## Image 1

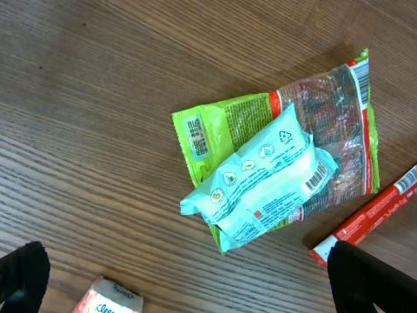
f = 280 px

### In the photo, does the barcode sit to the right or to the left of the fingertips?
Right

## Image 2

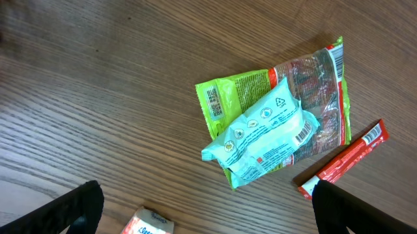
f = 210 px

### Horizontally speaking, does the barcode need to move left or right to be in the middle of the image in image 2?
Left

